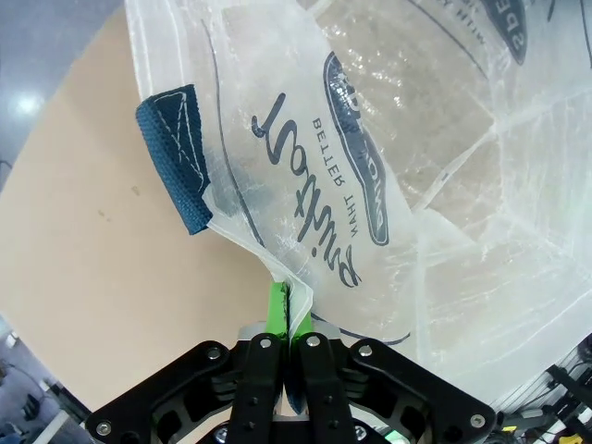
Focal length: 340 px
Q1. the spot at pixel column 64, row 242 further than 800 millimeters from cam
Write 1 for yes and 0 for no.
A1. 0

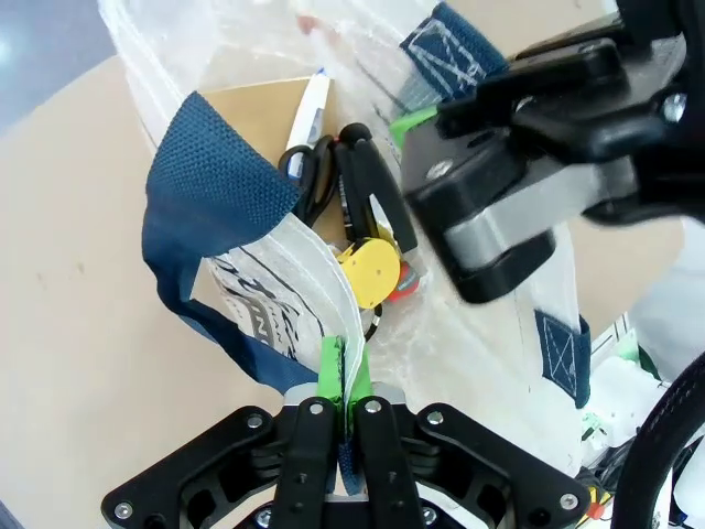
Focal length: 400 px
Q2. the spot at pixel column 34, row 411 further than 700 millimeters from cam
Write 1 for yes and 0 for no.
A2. 0

